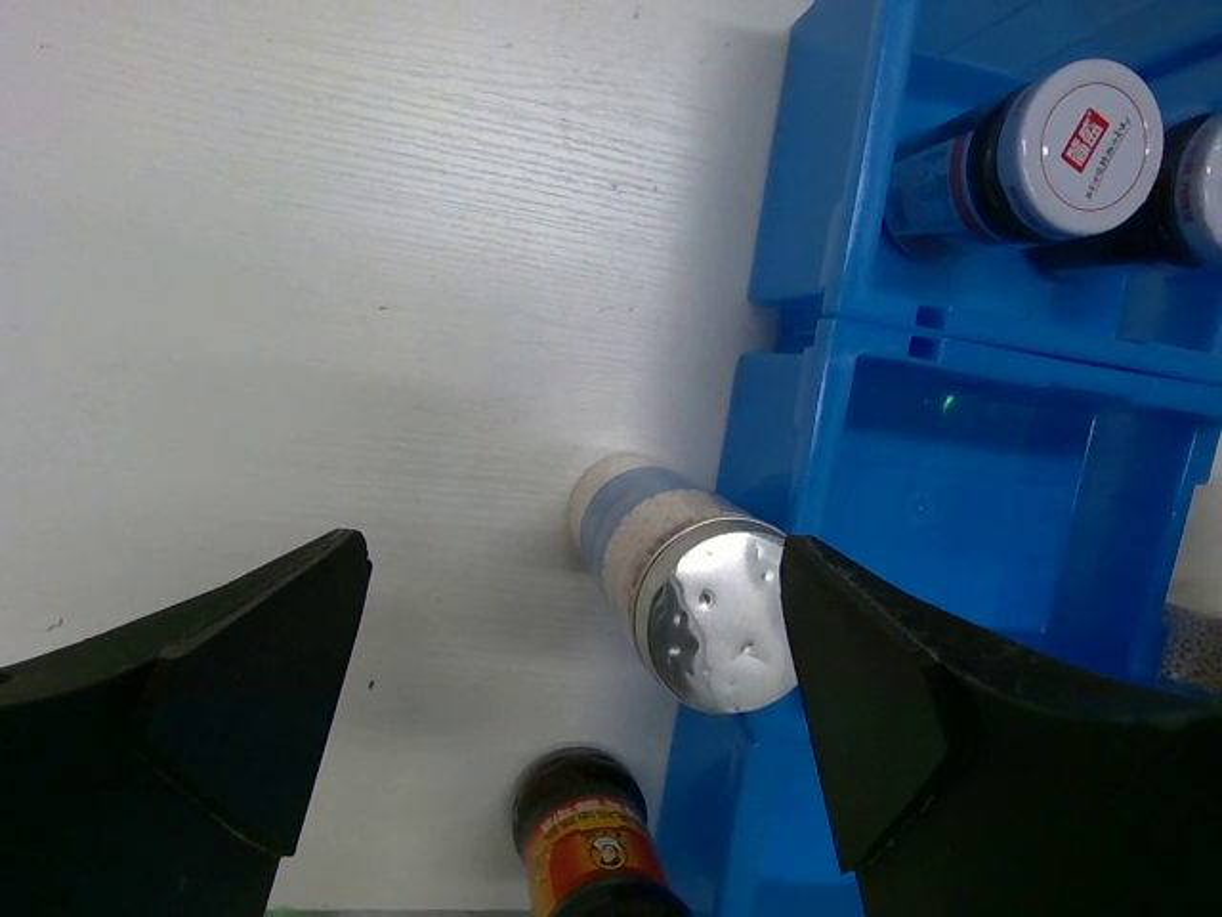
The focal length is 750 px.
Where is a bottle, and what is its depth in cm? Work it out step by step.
Position in the image: (1058, 161)
Opposite edges: (992, 106), (1058, 240)
Apparent size = sqrt((1058 - 992)**2 + (240 - 106)**2) = 149 px
Physical size ~ 5.6 cm
Distance from the camera = focal length * physical size / apparent size = 750 * 5.6 / 149 = 28.2 cm
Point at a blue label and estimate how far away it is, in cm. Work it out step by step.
Position in the image: (631, 488)
Opposite edges: (583, 552), (665, 470)
Apparent size = sqrt((665 - 583)**2 + (552 - 470)**2) = 116 px
Physical size ~ 4.7 cm
Distance from the camera = focal length * physical size / apparent size = 750 * 4.7 / 116 = 30.4 cm
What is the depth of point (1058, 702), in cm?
6.7
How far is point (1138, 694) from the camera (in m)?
0.072
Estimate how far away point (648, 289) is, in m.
0.346
